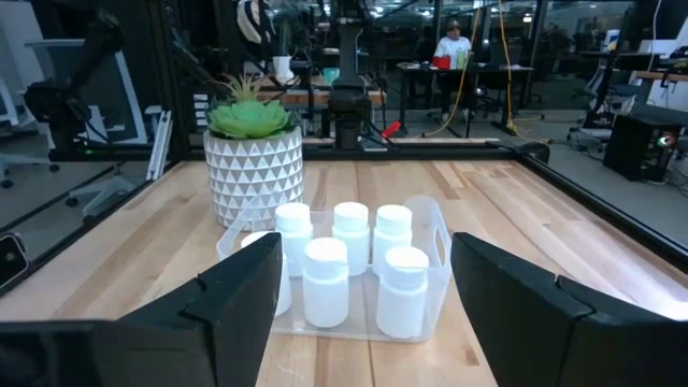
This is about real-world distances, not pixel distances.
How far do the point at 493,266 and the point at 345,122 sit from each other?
0.661m

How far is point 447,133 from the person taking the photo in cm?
340.8

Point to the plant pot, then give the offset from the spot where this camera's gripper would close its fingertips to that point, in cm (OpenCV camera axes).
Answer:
[255,171], offset (-11.9, -4.6, 32.7)

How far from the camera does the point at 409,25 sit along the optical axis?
3632mm

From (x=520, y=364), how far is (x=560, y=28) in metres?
4.658

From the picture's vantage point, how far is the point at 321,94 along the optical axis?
1.709 m

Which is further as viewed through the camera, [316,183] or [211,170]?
[316,183]

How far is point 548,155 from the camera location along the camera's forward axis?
749mm

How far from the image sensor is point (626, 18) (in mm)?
3411

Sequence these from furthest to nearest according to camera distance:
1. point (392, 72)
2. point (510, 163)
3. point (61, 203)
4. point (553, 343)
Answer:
point (392, 72) → point (61, 203) → point (510, 163) → point (553, 343)

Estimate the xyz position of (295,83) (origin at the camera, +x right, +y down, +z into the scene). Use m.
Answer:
(-0.245, -0.570, 1.806)

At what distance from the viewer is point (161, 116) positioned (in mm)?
695

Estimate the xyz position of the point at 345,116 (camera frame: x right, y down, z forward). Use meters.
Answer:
(0.006, -0.159, 0.722)

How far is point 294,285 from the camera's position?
0.282m

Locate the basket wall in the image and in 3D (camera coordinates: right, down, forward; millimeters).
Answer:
(431, 242), at (89, 48, 350)

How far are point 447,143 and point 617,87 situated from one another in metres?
3.764

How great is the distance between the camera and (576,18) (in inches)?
143.74

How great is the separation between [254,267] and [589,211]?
594mm

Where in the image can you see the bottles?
[352,246]

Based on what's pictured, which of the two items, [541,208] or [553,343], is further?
[541,208]
